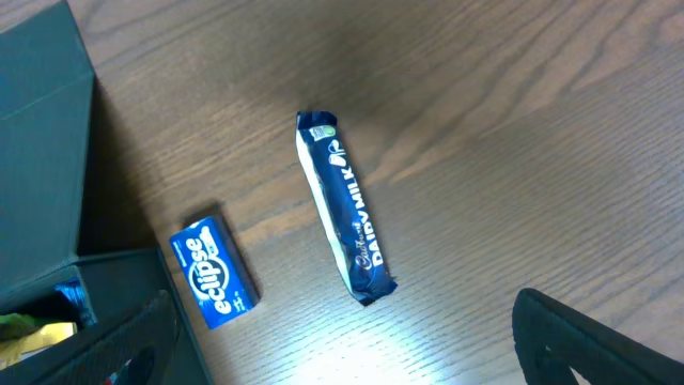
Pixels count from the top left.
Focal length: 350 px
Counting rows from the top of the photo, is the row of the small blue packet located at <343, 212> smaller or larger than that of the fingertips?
smaller
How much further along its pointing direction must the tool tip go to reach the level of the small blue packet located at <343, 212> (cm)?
14.8 cm
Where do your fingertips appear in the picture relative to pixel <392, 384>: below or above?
above
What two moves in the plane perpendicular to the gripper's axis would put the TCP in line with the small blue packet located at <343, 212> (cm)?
0.2 cm right, then 4.6 cm down
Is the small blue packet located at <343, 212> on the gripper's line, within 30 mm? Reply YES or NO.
NO
